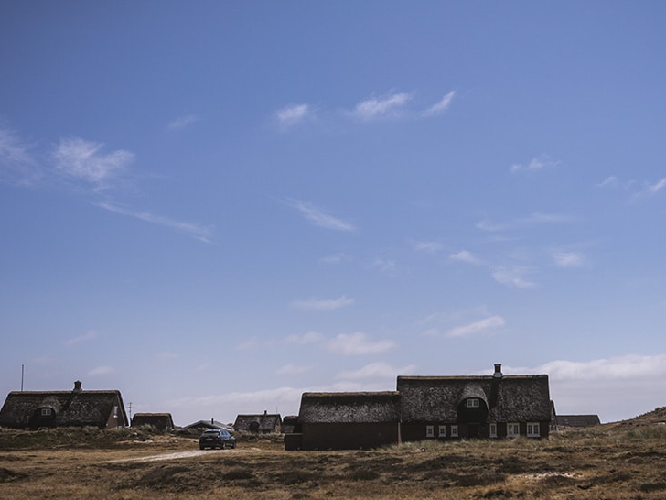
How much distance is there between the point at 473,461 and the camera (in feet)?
143

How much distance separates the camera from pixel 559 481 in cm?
3368

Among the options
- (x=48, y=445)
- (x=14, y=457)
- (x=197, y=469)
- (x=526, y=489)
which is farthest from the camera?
(x=48, y=445)

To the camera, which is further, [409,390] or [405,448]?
[409,390]

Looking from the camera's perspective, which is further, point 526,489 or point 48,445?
point 48,445

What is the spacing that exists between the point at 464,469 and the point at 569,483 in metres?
8.29

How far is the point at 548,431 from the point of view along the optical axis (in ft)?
224

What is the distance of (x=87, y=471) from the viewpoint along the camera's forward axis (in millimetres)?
45150

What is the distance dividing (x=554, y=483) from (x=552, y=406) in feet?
134

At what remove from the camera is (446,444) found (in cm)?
6208

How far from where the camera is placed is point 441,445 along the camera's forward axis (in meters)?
61.0

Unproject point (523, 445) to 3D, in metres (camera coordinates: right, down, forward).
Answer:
(14.70, 15.12, 57.11)

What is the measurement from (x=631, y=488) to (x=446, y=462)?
15.1m

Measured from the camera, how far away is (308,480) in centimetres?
3930

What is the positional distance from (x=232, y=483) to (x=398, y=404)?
33.3 meters

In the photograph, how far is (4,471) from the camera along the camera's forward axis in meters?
43.7

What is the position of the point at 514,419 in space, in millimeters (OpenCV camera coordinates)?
(16801, 15779, 68670)

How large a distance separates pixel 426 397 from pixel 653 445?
2724 cm

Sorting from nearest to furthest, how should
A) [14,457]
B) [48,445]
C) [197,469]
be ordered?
[197,469], [14,457], [48,445]

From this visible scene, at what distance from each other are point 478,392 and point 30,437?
40812 mm

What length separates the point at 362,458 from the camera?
50.9 m

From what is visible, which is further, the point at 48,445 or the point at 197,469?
the point at 48,445

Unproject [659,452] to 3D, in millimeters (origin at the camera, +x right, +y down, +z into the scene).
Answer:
(18356, 11471, 41023)
